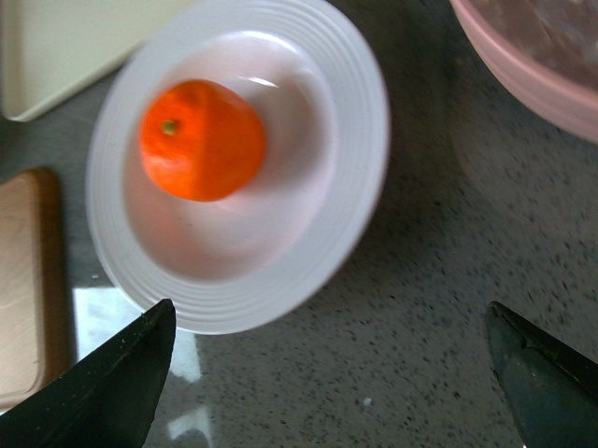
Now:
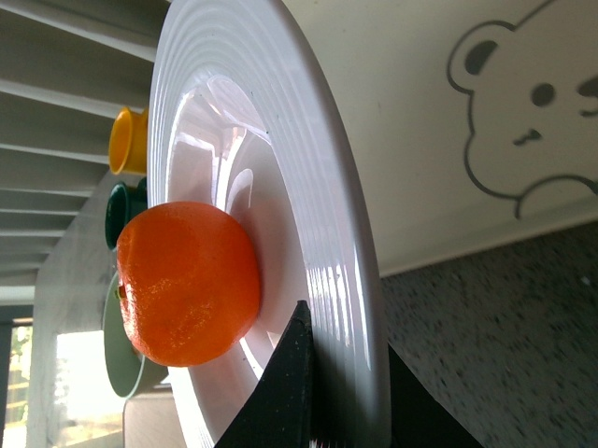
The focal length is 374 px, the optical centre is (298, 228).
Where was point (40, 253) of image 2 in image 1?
out of view
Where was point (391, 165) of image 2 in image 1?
out of view
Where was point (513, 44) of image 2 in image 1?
out of view
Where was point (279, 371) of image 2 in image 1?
on the gripper
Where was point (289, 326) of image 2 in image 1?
on the gripper
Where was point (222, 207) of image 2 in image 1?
out of view
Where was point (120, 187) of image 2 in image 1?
out of view
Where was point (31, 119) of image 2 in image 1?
out of view
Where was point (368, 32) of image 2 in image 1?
out of view
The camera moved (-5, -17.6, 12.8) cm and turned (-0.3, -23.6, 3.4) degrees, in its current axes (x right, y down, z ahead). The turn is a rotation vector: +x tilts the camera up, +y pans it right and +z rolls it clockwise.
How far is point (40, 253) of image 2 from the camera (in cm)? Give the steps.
Match in image 1: out of view, so can't triangulate
Depth by eye: about 104.4 cm
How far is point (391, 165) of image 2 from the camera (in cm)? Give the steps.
Match in image 1: out of view, so can't triangulate
Depth by eye: about 21.6 cm
